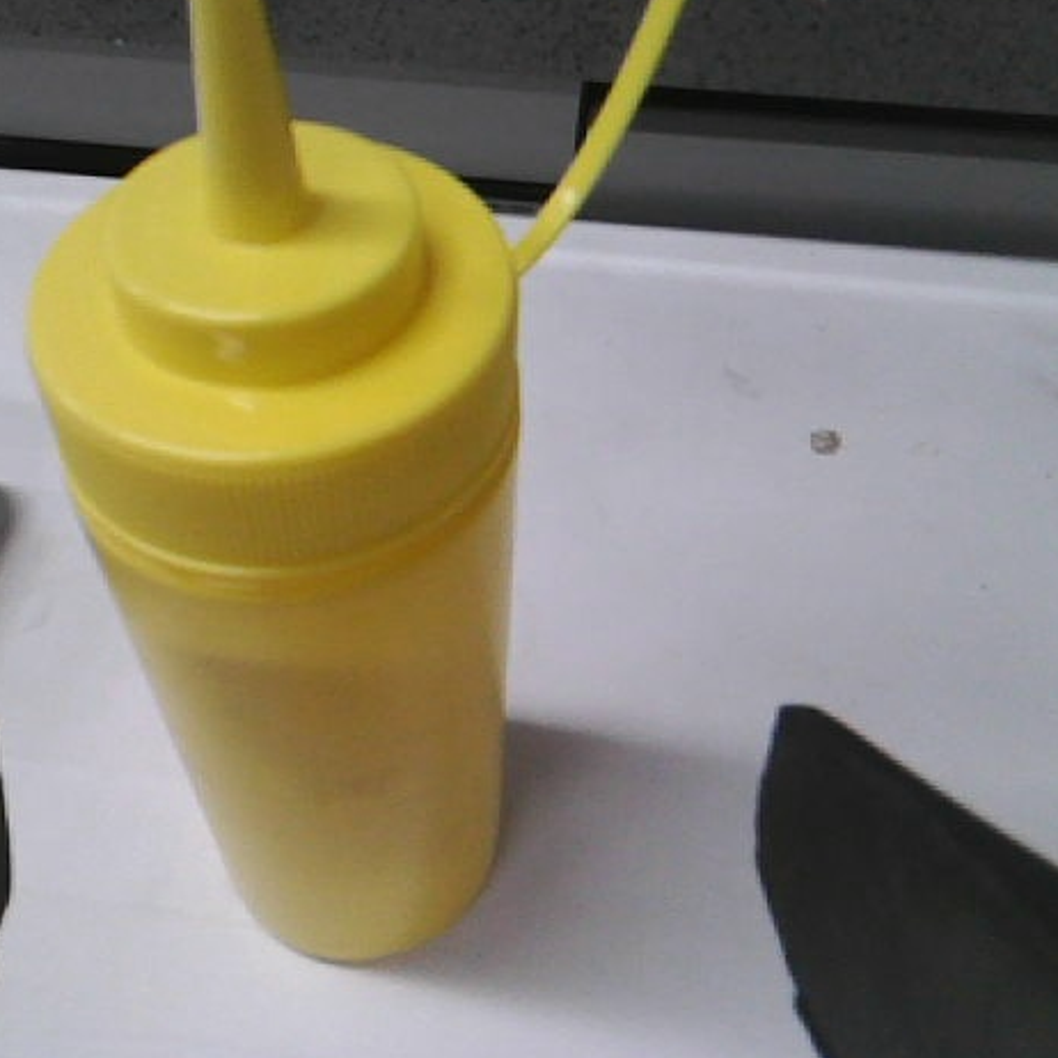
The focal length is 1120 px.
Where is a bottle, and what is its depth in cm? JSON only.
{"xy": [275, 321], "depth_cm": 11.9}
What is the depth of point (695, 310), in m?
0.368
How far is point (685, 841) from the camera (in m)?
0.255
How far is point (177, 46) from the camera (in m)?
0.376
